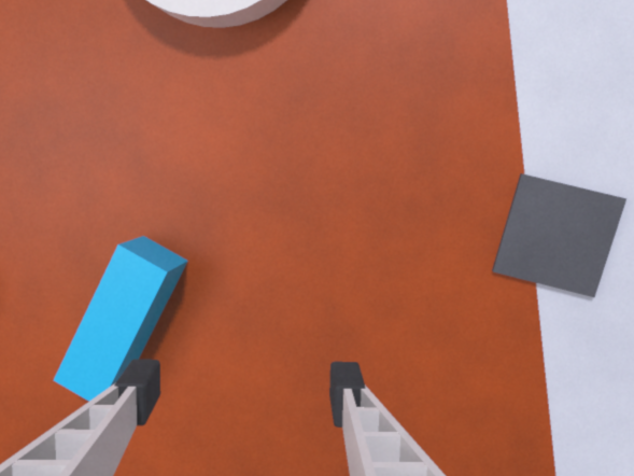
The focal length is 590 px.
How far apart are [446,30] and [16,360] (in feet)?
0.952

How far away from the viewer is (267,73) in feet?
0.965

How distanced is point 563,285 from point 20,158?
288mm

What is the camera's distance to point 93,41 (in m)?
0.302

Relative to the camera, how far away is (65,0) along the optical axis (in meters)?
0.300

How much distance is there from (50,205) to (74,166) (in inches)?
1.02

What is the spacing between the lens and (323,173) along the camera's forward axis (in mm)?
298

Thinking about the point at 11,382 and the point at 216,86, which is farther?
the point at 11,382

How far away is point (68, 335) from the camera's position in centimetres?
32.7

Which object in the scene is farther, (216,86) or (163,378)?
(163,378)

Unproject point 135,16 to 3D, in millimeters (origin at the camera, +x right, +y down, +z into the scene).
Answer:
(-92, -112, 298)

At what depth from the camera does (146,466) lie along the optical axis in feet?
1.092

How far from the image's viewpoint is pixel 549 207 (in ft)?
0.934

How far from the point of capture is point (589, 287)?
0.288 metres

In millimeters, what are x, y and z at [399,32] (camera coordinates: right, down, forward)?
(40, -99, 284)

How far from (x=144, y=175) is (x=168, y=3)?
0.285ft

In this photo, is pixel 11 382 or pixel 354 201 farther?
pixel 11 382
